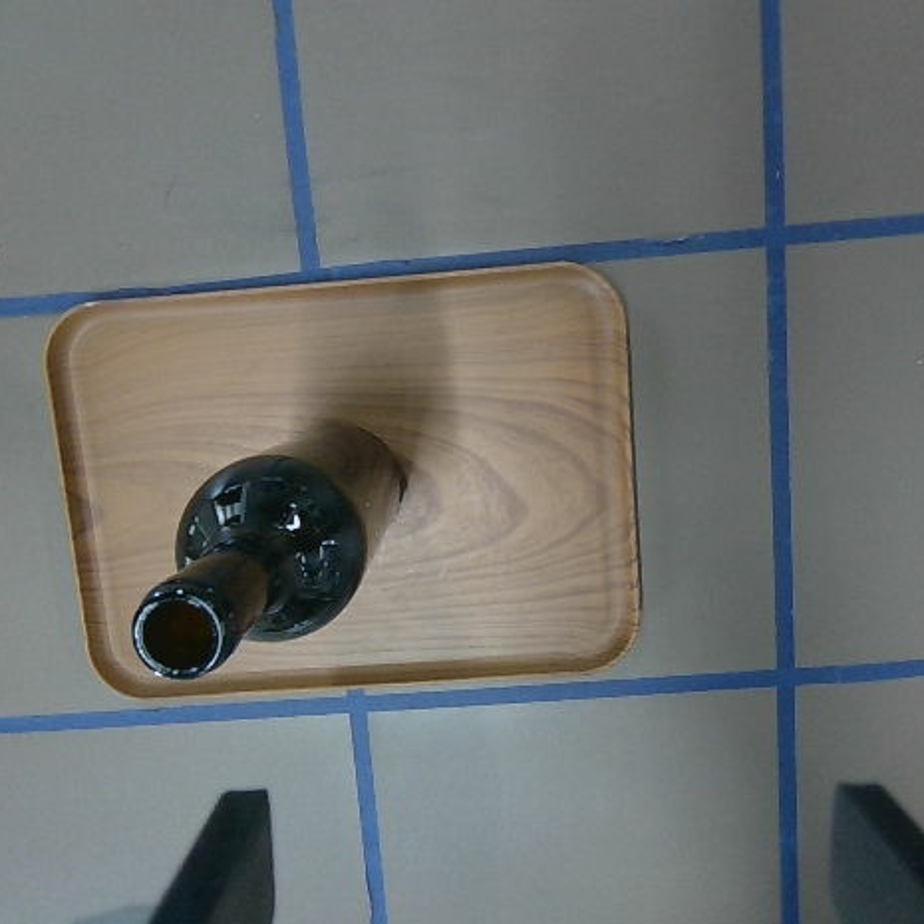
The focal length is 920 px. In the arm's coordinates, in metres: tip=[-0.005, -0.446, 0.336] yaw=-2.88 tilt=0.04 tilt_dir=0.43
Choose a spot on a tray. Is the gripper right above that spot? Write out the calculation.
Tray: pixel (489, 376)
Going straight down, the gripper lands at: (526, 508)
Offset right in the image ≈ -0.019 m
Offset up in the image ≈ 0.073 m
Image right, in the arm's axes = (cos(yaw), sin(yaw)) = (cos(-2.88), sin(-2.88)) = (-0.966, -0.259)
Image up, in the arm's axes = (-sin(yaw), cos(yaw)) = (0.259, -0.966)
Move = offset right · image right + offset up · image up = -0.019 · (-0.966, -0.259) + 0.073 · (0.259, -0.966) = (0.037, -0.066) m
Target = tip + move = (-0.005, -0.446) + (0.037, -0.066) = (0.032, -0.512) m
Distance to move = √(0.037² + (-0.066)²) = 0.076 m
Lined up (within 0.02 m)? 0.076 ≥ 0.02, so no
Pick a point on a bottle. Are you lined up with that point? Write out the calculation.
Bottle: pixel (281, 531)
Going straight down, the gripper lands at: (526, 508)
Offset right in the image ≈ -0.091 m
Offset up in the image ≈ 0.020 m, ignoring height (the point only appears below the landing spot because of the viewpoint)
Image right, in the arm's axes = (cos(yaw), sin(yaw)) = (cos(-2.88), sin(-2.88)) = (-0.966, -0.259)
Image up, in the arm's axes = (-sin(yaw), cos(yaw)) = (0.259, -0.966)
Move = offset right · image right + offset up · image up = -0.091 · (-0.966, -0.259) + 0.020 · (0.259, -0.966) = (0.093, 0.004) m
Target = tip + move = (-0.005, -0.446) + (0.093, 0.004) = (0.088, -0.442) m
Distance to move = √(0.093² + 0.004²) = 0.093 m
Lined up (within 0.02 m)? 0.093 ≥ 0.02, so no
